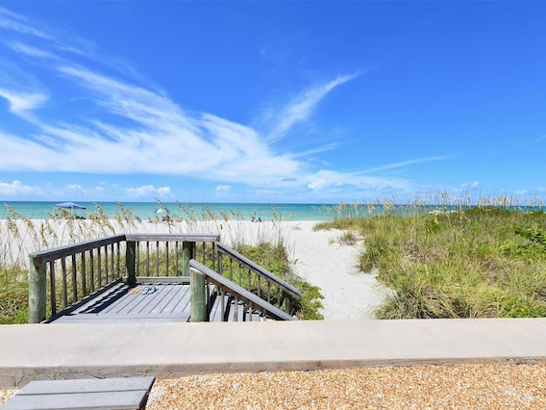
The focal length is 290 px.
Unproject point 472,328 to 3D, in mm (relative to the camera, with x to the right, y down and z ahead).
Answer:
(1883, 1172, 2798)

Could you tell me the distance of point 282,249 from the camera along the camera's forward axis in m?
7.15

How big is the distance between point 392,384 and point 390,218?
7.97 meters

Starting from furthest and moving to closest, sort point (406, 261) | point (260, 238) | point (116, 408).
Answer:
point (260, 238) > point (406, 261) > point (116, 408)

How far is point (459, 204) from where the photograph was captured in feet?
28.1

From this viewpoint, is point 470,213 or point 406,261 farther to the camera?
point 470,213

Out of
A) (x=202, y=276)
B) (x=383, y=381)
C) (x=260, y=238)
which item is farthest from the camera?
(x=260, y=238)

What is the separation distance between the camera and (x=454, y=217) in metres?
8.69

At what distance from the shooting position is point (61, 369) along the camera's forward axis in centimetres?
195

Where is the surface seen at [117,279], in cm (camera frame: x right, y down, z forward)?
(-250, 121, 459)

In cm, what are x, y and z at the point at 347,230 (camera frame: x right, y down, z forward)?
(253, 88, 995)

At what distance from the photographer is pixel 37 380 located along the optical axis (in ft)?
6.30

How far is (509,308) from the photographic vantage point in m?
3.60

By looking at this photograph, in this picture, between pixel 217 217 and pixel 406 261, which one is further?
pixel 217 217

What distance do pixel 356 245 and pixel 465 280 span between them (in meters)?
4.33

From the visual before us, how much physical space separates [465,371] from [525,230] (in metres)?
6.02

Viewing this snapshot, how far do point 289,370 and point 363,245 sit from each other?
228 inches

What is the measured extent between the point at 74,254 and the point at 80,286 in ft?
6.59

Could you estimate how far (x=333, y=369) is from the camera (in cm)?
213

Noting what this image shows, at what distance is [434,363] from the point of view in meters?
2.22

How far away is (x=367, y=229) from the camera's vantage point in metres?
9.09

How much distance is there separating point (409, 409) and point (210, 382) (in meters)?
1.27

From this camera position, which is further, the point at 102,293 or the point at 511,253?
the point at 511,253
